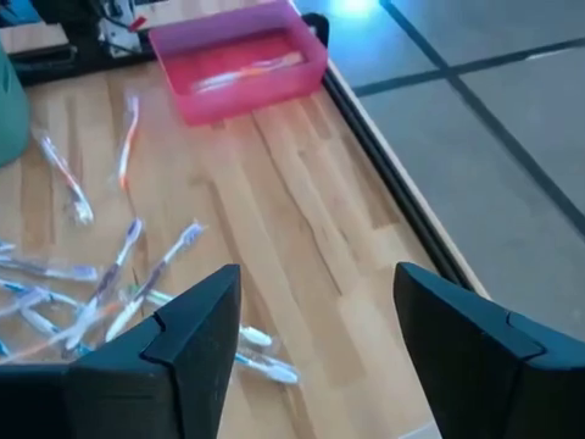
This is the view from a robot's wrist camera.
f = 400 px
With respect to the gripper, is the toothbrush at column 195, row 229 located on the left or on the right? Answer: left
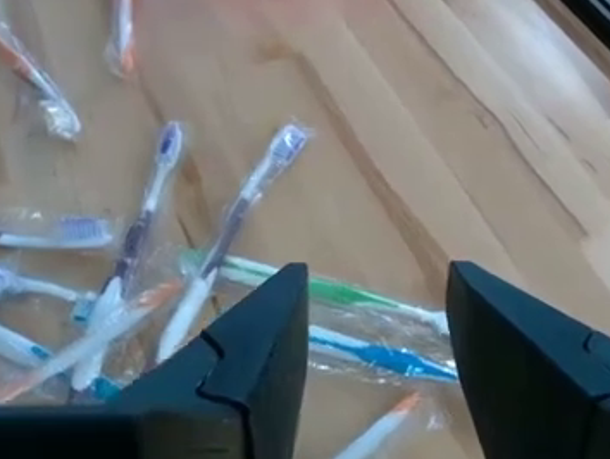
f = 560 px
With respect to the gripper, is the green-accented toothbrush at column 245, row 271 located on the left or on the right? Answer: left
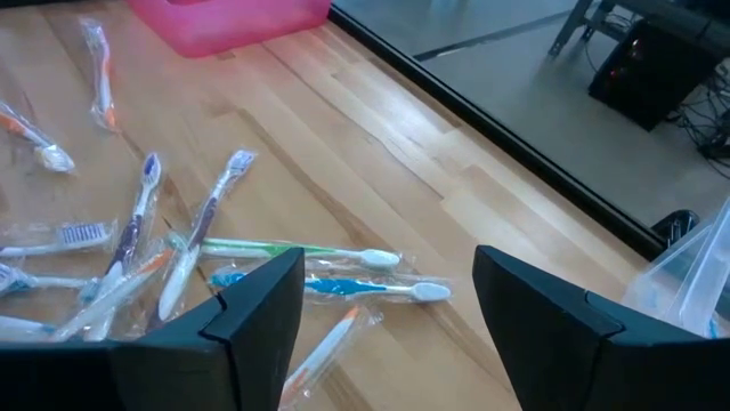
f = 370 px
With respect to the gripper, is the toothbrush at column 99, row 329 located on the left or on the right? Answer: left
